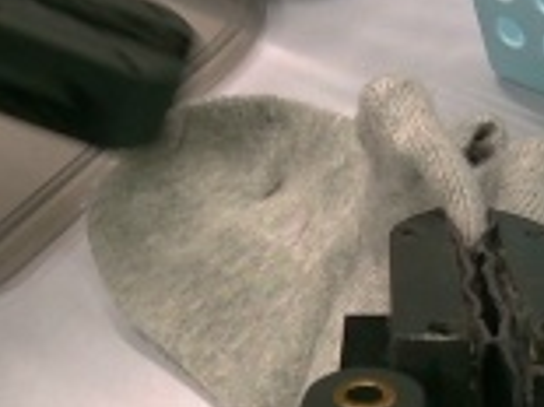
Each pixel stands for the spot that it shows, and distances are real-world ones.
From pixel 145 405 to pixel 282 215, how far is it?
0.06m

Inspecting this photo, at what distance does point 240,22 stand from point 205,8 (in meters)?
0.03

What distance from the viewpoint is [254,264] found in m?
0.19

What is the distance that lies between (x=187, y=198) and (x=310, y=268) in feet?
0.14

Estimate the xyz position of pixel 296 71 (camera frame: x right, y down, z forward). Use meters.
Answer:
(0.009, -0.043, 0.252)

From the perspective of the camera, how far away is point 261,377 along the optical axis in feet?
0.57

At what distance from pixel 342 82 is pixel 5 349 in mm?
123

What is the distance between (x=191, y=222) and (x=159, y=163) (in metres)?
0.02

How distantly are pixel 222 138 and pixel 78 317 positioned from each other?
62mm

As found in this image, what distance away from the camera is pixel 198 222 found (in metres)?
0.21

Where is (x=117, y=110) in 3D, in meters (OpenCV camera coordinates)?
(-0.030, -0.018, 0.160)

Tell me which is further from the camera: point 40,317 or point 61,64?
point 40,317

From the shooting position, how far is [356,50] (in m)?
0.25

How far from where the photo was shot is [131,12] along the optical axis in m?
0.17

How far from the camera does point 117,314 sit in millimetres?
212

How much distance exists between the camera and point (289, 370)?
0.17 metres

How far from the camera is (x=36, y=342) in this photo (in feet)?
0.71

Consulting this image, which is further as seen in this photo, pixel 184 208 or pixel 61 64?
pixel 184 208

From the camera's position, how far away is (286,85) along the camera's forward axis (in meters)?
0.25

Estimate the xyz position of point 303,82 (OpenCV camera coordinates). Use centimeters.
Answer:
(1.1, -3.9, 24.7)
